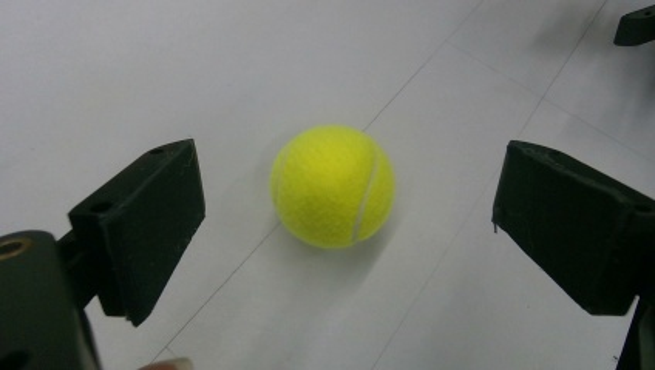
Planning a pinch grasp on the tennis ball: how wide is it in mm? 62 millimetres
